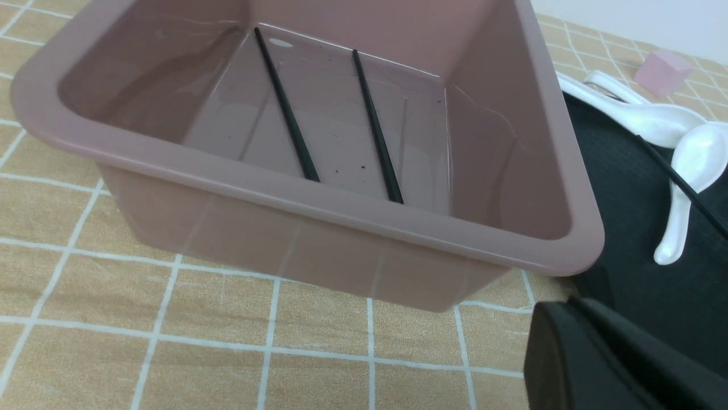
**Question:** Q: distance between the box at (x=318, y=204) and the surface at (x=85, y=296), in millimetres? Number only.
**Answer:** 121

**Question:** I'd like the distance from the camera to the surface at (x=55, y=282). I need it in millimetres. Number only.
**Answer:** 223

**Question:** Quick one: how much further out is the surface at (x=586, y=132) than the surface at (x=472, y=185), in millimetres? Number only.
**Answer:** 107

**Question:** Need depth of the box at (x=318, y=204) from the camera. I need it in millimetres. Number only.
**Answer:** 175

**Question:** How much more distant from the viewpoint is the surface at (x=245, y=156) than the surface at (x=554, y=138), in millimetres? Number only.
**Answer:** 66

